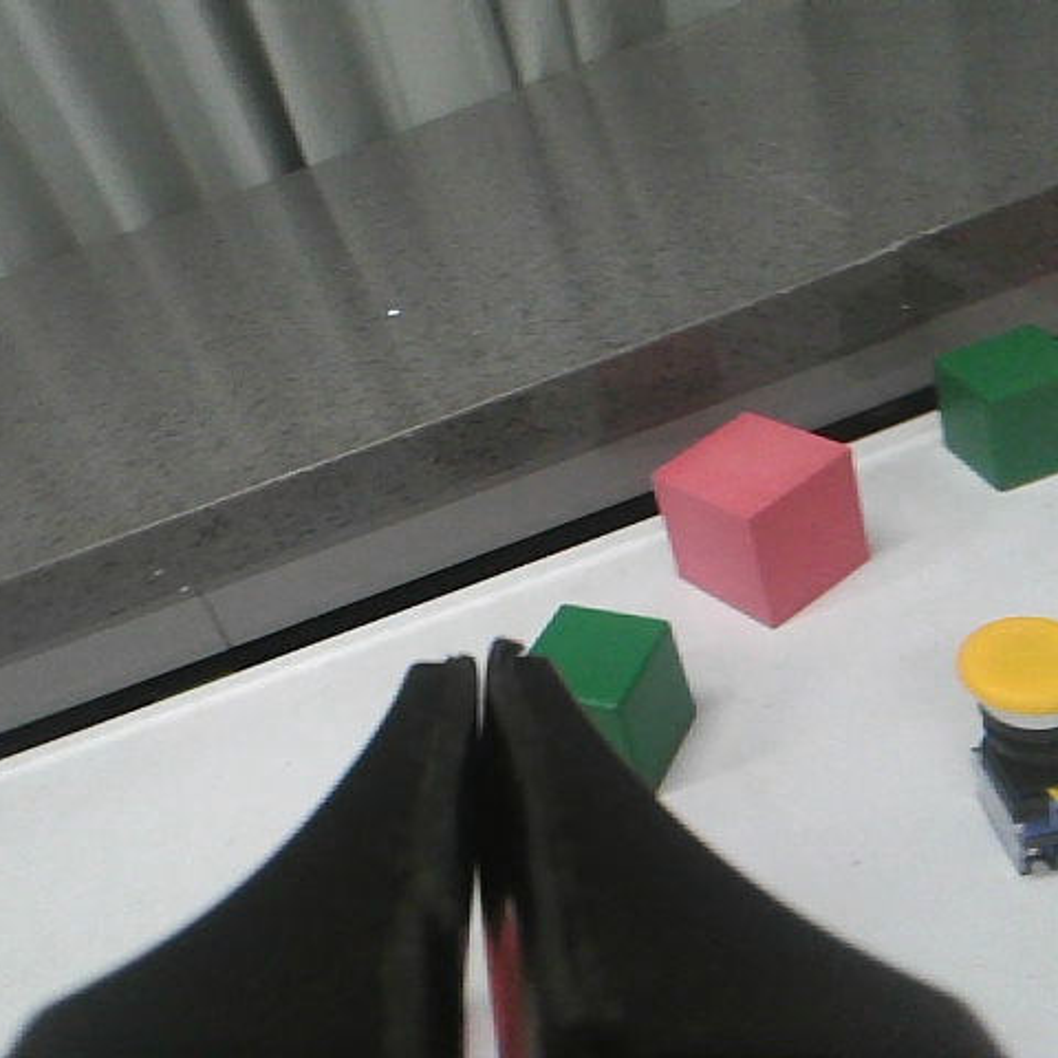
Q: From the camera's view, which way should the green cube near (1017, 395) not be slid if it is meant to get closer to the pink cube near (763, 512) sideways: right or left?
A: Right
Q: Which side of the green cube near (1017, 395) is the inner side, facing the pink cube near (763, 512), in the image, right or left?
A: Left
